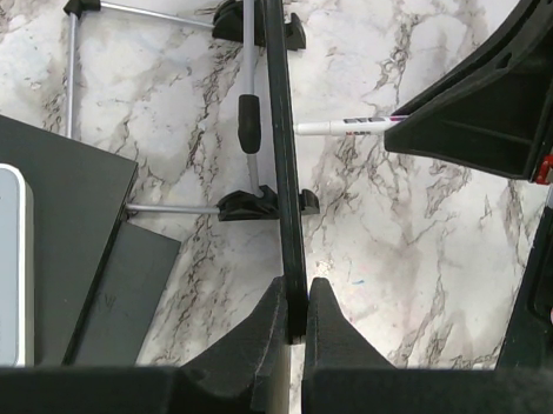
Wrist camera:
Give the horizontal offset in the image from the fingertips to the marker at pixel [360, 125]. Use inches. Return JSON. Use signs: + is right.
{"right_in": 1.1}

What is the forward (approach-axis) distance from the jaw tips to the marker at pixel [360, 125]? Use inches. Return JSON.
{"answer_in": 5.5}

